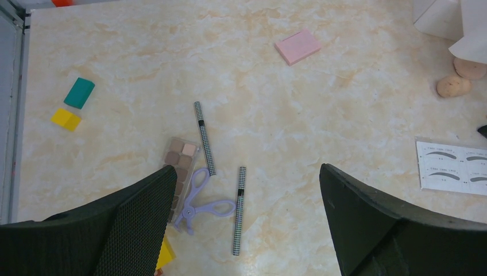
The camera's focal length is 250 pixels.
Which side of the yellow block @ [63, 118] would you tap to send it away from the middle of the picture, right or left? Right
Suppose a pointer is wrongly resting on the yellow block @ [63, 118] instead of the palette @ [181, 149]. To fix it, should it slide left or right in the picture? Right
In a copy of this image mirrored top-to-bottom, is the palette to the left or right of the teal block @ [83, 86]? Right
